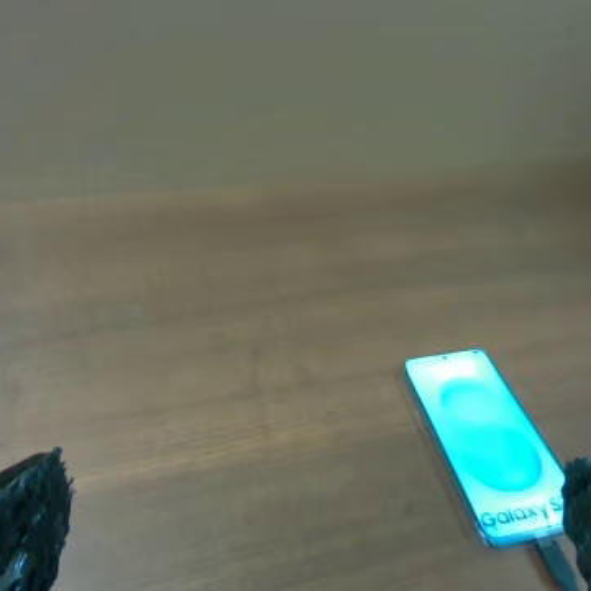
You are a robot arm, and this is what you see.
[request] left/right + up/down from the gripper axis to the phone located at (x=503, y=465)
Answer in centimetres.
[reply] Aligning the claw with the phone located at (x=503, y=465) in the end effector's frame takes 11.1 cm right and 17.0 cm down.
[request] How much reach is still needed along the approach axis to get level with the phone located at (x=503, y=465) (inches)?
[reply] 7.2 in along the approach axis.
